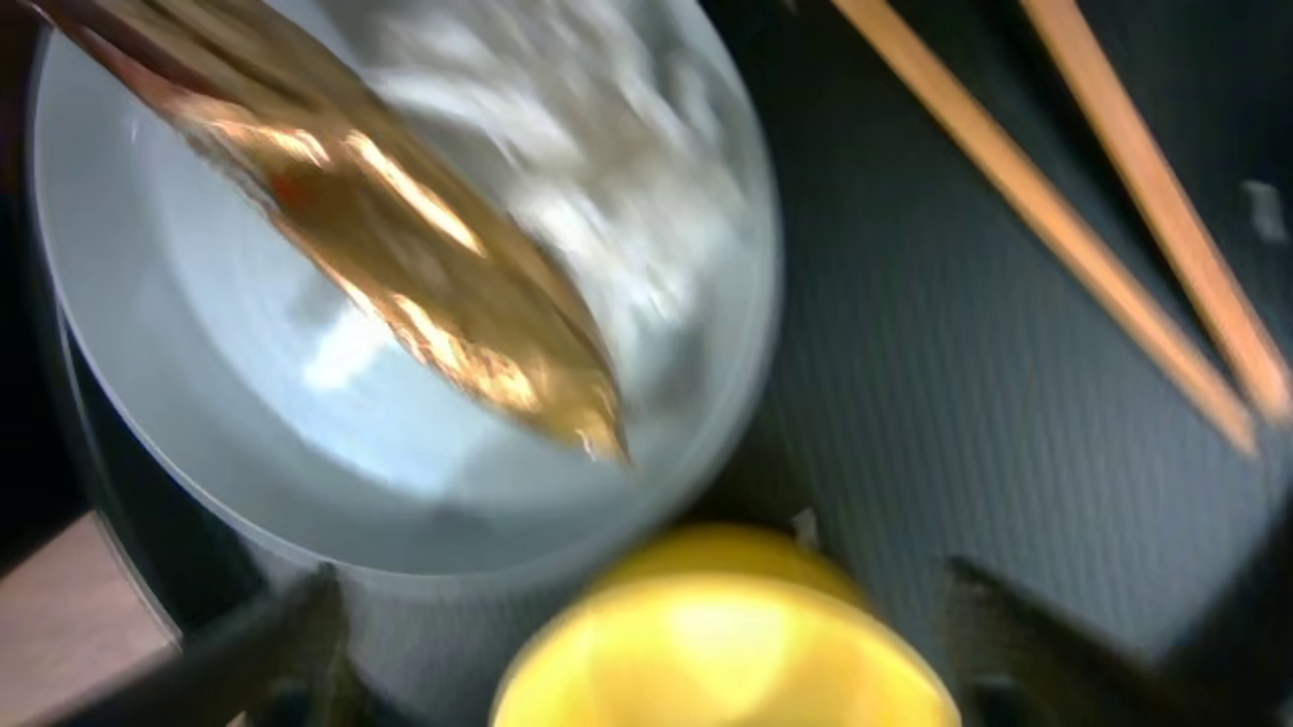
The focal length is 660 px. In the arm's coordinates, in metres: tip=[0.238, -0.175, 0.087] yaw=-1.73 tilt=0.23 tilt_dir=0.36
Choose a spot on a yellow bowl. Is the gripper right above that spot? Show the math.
Yellow bowl: at (724, 637)
Going straight down, the gripper lands at: (684, 396)
Offset right in the picture ≈ 0.016 m
Offset up in the picture ≈ -0.080 m
Picture right, in the arm's axes = (cos(yaw), sin(yaw)) = (cos(-1.73), sin(-1.73)) = (-0.159, -0.987)
Picture up, in the arm's axes = (-sin(yaw), cos(yaw)) = (0.987, -0.159)
Move = offset right × picture right + offset up × picture up = 0.016 × (-0.159, -0.987) + (-0.080) × (0.987, -0.159) = (-0.082, -0.003) m
New position = tip + move = (0.238, -0.175) + (-0.082, -0.003) = (0.156, -0.178) m
Length of the move = √((-0.082)² + (-0.003)²) = 0.082 m
Lined up (within 0.02 m)? 0.082 ≥ 0.02, so no
